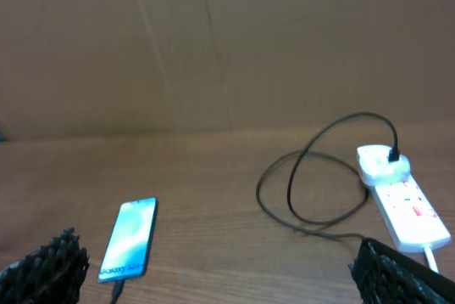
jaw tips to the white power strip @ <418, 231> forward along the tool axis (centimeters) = 21.3
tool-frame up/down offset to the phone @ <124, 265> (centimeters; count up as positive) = -26.8
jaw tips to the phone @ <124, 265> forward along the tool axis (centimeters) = 23.9
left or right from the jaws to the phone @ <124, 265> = left
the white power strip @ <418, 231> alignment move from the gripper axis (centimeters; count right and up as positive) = 25.4, -17.6
